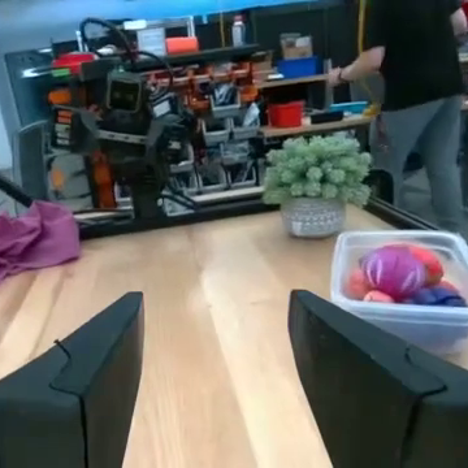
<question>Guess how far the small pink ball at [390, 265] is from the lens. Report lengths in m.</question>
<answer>0.394 metres</answer>
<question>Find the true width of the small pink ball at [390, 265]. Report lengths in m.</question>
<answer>0.048 metres</answer>
